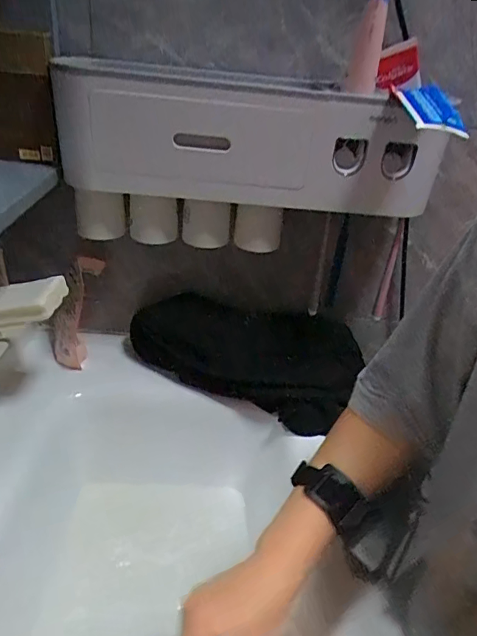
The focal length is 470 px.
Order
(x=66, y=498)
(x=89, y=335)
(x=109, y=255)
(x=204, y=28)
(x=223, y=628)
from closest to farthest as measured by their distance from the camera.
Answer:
(x=223, y=628)
(x=204, y=28)
(x=66, y=498)
(x=109, y=255)
(x=89, y=335)

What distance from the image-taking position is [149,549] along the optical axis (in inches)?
23.20

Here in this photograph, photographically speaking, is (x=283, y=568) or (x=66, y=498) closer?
(x=283, y=568)

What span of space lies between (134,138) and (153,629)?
562mm

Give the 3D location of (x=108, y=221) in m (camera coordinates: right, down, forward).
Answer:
(-0.172, -0.127, 0.615)

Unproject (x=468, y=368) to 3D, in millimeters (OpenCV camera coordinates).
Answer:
(174, 38, 352)

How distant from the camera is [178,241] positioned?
639 millimetres

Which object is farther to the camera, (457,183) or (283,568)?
(457,183)

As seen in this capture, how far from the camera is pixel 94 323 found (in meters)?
0.79

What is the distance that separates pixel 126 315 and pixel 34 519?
333 millimetres

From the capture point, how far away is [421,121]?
17.09 inches

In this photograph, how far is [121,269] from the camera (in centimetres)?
70.0

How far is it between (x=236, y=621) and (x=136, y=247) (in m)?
0.47

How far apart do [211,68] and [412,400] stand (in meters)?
0.45

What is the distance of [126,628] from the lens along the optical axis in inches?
20.30

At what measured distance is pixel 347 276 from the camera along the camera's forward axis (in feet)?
2.19

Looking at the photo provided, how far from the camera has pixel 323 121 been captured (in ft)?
1.72

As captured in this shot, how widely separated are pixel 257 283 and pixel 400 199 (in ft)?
0.73

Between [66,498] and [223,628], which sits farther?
[66,498]

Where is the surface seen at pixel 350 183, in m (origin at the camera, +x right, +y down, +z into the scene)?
(0.132, -0.160, 0.552)

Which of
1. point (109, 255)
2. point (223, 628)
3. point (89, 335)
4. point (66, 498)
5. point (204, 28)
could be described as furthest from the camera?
point (89, 335)

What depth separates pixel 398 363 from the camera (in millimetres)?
416

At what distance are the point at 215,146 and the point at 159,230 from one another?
0.458 feet
